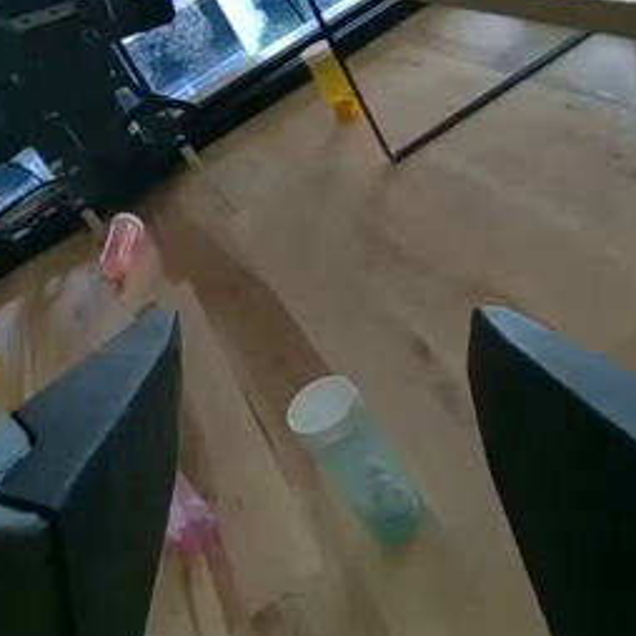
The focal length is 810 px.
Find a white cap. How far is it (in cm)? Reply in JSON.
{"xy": [326, 401], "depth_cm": 28.6}
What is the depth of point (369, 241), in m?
0.484
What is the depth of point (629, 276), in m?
0.354
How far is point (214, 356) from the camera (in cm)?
46.3
